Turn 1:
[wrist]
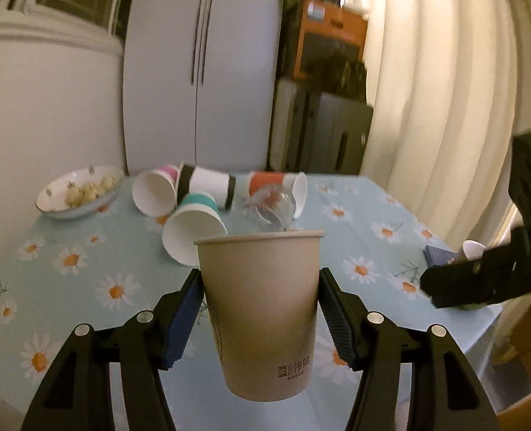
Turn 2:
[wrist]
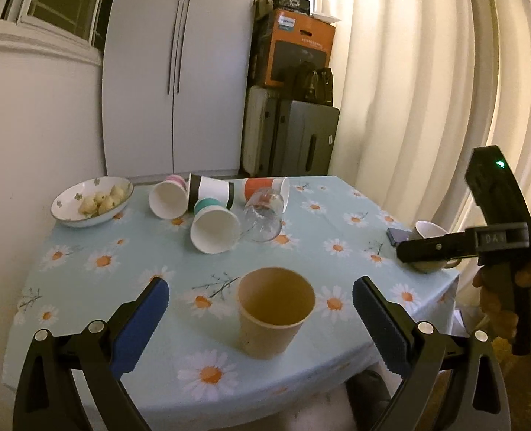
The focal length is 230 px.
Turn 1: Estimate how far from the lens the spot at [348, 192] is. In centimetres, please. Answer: 49.2
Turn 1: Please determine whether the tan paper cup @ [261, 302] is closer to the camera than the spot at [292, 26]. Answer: yes
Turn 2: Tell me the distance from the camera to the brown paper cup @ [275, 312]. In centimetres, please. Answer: 22.8
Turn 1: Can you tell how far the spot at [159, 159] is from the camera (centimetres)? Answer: 140.7
